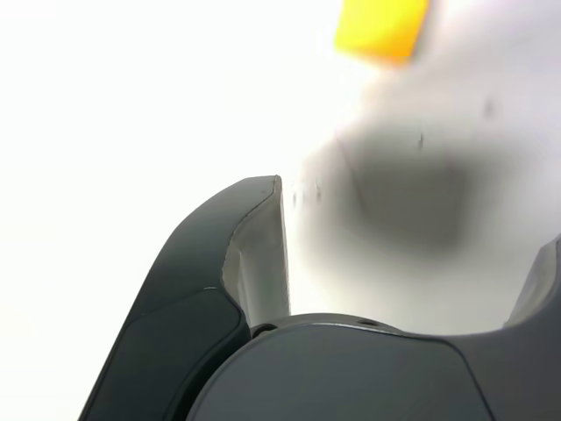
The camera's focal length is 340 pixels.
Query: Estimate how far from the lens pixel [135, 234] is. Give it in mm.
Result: 289
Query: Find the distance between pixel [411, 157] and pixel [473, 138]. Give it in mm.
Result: 39
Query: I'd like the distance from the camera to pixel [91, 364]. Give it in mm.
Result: 357
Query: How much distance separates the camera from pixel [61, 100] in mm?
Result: 257
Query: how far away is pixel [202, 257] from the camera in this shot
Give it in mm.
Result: 84
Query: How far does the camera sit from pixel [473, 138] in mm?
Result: 218
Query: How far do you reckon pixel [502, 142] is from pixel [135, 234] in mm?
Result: 281
